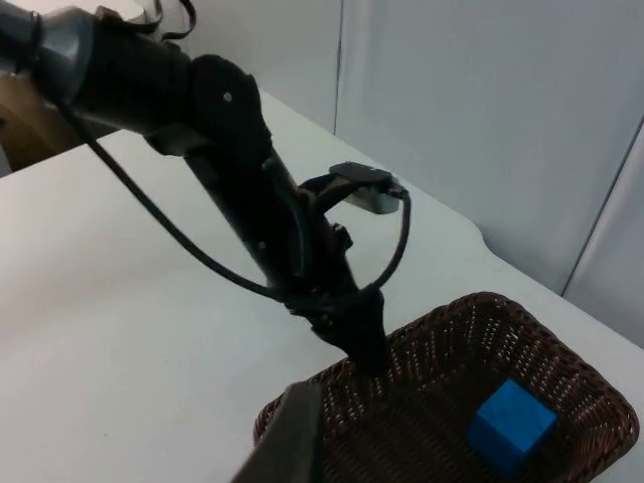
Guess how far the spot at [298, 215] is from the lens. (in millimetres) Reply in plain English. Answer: Along the camera's viewing axis, the spot at [298, 215] is 413 mm out.
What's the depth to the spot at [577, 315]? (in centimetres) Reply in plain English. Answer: Looking through the camera, the spot at [577, 315] is about 70.3 cm away.
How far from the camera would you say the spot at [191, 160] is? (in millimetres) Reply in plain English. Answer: The spot at [191, 160] is at a depth of 393 mm.
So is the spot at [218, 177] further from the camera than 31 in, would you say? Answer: No.
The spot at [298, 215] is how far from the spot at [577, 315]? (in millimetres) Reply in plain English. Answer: Measured in 3D, the distance from the spot at [577, 315] to the spot at [298, 215] is 432 mm.
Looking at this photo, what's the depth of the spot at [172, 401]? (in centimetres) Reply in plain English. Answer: Relative to the camera, the spot at [172, 401] sits at a depth of 59.5 cm.
